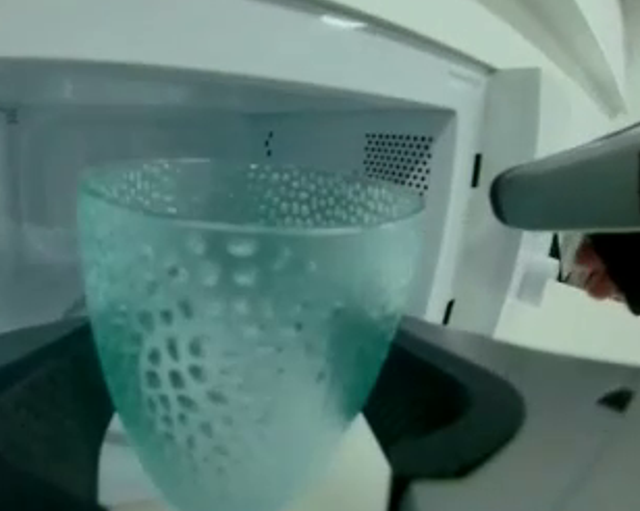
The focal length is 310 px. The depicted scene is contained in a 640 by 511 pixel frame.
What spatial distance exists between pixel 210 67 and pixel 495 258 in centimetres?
20.7

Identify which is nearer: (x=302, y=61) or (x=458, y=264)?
(x=302, y=61)

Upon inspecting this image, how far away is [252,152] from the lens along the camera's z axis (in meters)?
0.349

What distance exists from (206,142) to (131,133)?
87 mm

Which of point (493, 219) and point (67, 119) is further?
point (67, 119)

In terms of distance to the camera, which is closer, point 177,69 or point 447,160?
point 177,69

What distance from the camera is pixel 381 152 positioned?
21.3 cm

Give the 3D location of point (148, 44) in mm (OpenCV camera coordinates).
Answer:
(-49, -61, 68)

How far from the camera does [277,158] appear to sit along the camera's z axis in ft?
1.017

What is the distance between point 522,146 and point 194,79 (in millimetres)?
196

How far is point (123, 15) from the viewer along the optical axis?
6.0 centimetres

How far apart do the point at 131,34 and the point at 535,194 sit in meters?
0.151

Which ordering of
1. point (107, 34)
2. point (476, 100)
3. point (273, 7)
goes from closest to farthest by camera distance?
1. point (107, 34)
2. point (273, 7)
3. point (476, 100)

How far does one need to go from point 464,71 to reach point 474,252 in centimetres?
11.6

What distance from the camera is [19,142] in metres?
0.208

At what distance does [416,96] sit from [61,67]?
15.8cm

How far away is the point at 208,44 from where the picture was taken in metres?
0.079

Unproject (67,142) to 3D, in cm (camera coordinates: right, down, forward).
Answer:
(-25.7, -10.4, 24.0)

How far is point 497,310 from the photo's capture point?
0.221 m

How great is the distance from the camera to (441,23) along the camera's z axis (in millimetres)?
551

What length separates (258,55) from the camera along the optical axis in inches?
3.56

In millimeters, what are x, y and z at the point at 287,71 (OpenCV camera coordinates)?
(-9, -66, 100)

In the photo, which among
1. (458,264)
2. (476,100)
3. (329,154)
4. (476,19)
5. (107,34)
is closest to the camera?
(107,34)
